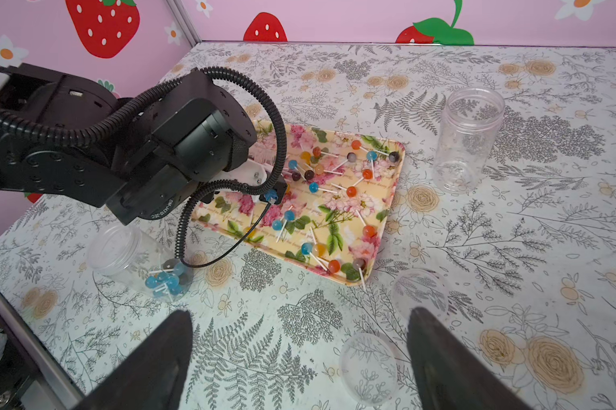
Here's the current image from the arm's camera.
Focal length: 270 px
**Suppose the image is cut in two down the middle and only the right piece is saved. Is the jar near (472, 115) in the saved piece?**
Yes

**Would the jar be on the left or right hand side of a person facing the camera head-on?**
Left

